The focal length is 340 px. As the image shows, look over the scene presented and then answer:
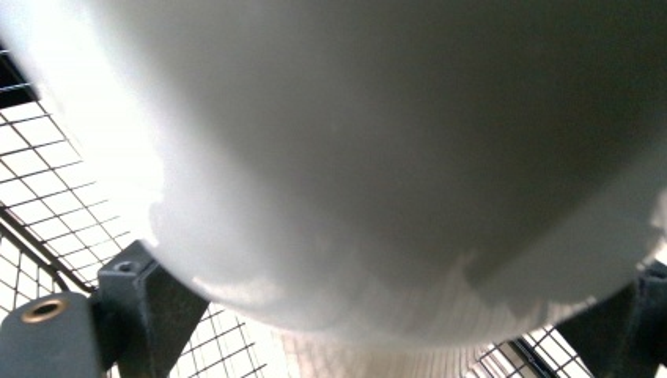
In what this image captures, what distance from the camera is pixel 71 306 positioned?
0.199 feet

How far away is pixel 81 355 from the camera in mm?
51

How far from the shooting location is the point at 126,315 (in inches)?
2.54

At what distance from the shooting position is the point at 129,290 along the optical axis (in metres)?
0.063

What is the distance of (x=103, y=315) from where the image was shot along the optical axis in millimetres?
64

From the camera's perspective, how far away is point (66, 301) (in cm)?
6.2

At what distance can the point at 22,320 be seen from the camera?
0.188ft

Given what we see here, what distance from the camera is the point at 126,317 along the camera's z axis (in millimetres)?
65

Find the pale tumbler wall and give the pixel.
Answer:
(378, 142)
